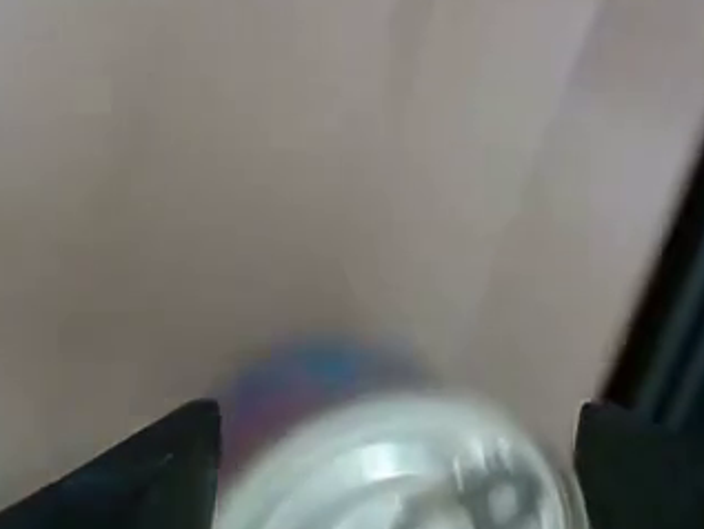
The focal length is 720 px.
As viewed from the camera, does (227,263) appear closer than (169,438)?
No

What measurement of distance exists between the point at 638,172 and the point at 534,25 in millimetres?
47

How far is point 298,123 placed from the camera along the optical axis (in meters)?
0.156

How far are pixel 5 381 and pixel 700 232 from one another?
173 mm

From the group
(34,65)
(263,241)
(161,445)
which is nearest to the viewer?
(161,445)

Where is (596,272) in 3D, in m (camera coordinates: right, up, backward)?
(0.063, -0.002, -0.189)

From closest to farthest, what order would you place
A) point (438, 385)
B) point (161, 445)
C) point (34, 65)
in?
point (161, 445) < point (34, 65) < point (438, 385)

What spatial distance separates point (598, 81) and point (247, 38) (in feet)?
0.283

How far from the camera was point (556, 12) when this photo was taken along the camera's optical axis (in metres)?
0.172

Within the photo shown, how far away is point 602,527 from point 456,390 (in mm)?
88

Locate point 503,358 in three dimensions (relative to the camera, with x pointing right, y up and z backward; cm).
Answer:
(3.8, -2.4, -18.5)

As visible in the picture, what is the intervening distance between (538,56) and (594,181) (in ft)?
0.113

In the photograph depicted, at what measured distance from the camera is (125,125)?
0.144 metres

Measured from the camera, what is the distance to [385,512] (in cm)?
14.1

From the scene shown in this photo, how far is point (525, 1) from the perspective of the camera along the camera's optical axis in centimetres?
16.8

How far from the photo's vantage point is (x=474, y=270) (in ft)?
0.581

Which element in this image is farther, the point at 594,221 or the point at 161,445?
the point at 594,221

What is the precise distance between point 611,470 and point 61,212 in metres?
0.111

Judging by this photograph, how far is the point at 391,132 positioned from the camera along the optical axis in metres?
0.163

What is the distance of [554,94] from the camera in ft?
0.576

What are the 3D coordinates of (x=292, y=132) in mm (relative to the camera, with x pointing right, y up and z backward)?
(-13, 28, -156)

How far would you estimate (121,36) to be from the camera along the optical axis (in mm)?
141
